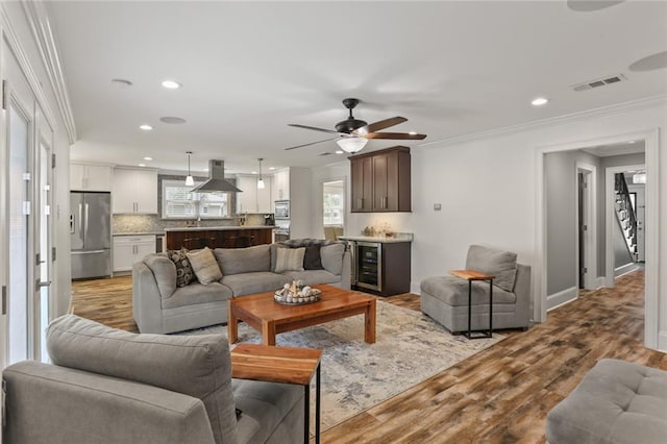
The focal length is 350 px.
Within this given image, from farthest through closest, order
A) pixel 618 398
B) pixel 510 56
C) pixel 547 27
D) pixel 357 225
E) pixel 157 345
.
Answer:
pixel 357 225 → pixel 510 56 → pixel 547 27 → pixel 618 398 → pixel 157 345

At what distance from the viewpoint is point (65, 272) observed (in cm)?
442

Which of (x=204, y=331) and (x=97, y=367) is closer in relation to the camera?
(x=97, y=367)

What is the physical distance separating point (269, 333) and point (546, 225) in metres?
3.78

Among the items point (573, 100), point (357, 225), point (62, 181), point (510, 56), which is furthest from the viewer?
point (357, 225)

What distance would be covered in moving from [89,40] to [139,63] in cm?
36

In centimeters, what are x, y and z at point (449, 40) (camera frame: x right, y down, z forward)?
(76, -119, 228)

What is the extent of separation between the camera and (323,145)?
18.5ft

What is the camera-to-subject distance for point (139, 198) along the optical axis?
8.05 meters

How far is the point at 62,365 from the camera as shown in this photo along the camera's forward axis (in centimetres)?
126

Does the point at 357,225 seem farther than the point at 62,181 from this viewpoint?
Yes

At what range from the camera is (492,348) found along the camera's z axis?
3.46 m

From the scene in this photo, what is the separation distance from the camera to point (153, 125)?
14.4 feet

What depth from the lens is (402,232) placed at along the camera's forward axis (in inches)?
241

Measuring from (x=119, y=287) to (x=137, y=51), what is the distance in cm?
536

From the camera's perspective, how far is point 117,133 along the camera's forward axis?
4.87 metres

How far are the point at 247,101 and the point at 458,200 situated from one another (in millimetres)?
3360

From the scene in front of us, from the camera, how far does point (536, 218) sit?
4328 mm

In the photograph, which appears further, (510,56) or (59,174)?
(59,174)

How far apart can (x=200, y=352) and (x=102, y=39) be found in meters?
2.23

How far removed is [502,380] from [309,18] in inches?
117

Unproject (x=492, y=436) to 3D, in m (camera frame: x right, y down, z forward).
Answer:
(0.96, 1.29, 2.11)

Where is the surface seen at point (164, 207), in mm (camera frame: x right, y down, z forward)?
(-4225, -351, 8703)
